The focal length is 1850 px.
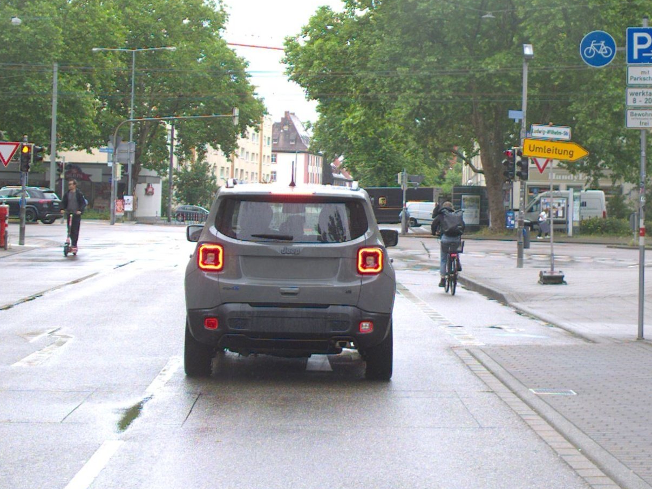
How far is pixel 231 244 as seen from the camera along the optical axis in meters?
15.1

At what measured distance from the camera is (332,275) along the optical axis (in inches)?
593

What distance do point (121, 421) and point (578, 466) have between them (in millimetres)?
3344

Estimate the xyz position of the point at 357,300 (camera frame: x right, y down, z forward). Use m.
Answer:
(0.25, 0.45, 15.07)

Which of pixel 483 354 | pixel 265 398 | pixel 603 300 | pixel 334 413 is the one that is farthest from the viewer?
pixel 603 300

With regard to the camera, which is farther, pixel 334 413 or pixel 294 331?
pixel 294 331

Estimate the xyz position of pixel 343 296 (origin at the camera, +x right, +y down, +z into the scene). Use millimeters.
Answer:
(138, 422, 15074)

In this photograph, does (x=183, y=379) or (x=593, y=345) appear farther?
(x=593, y=345)

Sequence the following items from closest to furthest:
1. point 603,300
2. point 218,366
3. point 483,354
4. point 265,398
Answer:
1. point 265,398
2. point 218,366
3. point 483,354
4. point 603,300

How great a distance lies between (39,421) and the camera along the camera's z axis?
40.6 ft

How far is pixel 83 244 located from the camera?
49.3 meters

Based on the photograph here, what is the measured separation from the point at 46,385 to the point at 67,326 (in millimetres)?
6433

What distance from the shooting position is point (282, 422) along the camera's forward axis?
12758 millimetres

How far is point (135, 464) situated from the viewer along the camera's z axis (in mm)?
10455

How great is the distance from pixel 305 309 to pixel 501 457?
416cm

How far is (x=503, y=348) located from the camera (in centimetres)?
1946

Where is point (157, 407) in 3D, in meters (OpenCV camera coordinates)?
(-1.20, 1.16, 13.28)

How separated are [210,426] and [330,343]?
2838mm

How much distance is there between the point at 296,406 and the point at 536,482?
3.67 m

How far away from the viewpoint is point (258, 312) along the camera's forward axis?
1501 cm

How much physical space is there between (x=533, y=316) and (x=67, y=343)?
929 centimetres

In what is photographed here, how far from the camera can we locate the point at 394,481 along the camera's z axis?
10065 mm
